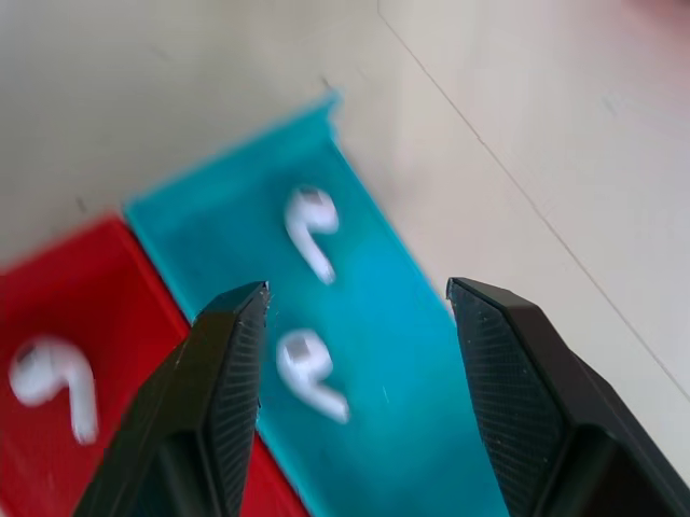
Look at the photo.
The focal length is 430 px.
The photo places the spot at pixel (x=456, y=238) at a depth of 193 mm.
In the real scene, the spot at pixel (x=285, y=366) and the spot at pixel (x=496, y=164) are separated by 135 mm, point to point.
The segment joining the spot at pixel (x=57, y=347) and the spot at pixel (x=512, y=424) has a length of 146 mm.
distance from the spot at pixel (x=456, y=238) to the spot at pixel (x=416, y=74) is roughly 81 mm
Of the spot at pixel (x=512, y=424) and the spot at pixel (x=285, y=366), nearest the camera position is the spot at pixel (x=512, y=424).
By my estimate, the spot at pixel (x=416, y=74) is 204 mm from the camera.
